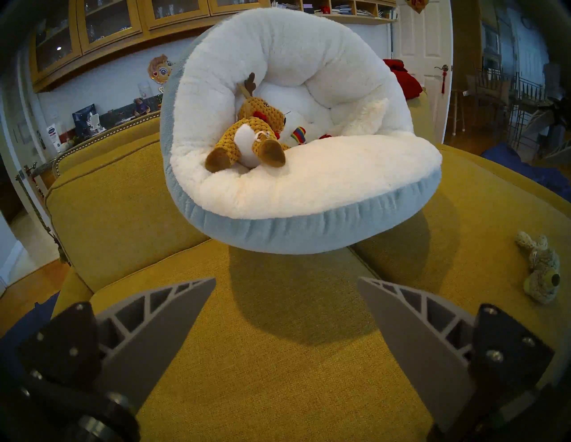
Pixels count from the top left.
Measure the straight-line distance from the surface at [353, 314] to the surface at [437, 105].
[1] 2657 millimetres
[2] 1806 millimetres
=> 1
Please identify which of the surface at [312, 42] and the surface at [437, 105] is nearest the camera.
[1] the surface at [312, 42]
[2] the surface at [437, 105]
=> 1
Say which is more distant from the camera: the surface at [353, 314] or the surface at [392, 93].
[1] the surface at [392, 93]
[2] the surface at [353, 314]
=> 1
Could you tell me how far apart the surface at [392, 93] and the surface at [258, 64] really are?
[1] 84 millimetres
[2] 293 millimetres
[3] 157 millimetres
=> 2
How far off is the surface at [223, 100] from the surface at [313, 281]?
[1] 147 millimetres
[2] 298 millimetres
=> 2
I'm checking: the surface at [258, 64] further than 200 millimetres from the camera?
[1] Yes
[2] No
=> 1
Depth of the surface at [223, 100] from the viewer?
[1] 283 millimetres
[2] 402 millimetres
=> 1
